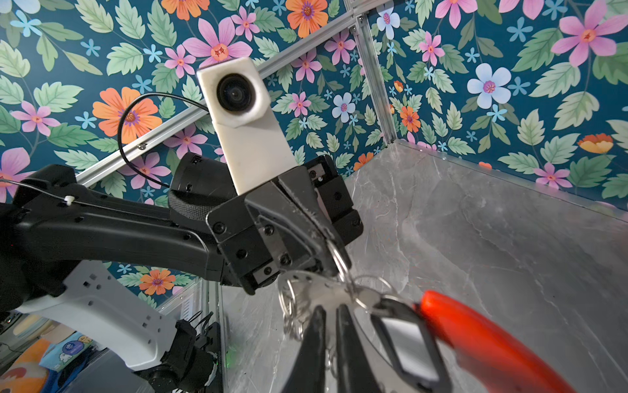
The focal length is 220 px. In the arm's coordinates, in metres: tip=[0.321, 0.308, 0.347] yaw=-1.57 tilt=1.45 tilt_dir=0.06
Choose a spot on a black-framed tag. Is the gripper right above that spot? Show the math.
Black-framed tag: pixel (404, 340)
Where the gripper would land: (326, 315)
Offset right in the picture ≈ 0.028 m
Offset up in the picture ≈ -0.008 m
Picture right, in the arm's axes = (cos(yaw), sin(yaw)) = (cos(-1.57), sin(-1.57)) = (0.001, -1.000)
Picture up, in the arm's axes = (-sin(yaw), cos(yaw)) = (1.000, 0.001)
Move = offset right × picture right + offset up × picture up = 0.028 × (0.001, -1.000) + (-0.008) × (1.000, 0.001) = (-0.008, -0.028) m
Goal = tip + move = (0.321, 0.308) + (-0.008, -0.028) = (0.313, 0.280) m
Length of the move = √((-0.008)² + (-0.028)²) = 0.029 m
Lined up (within 0.02 m)? 0.029 ≥ 0.02, so no
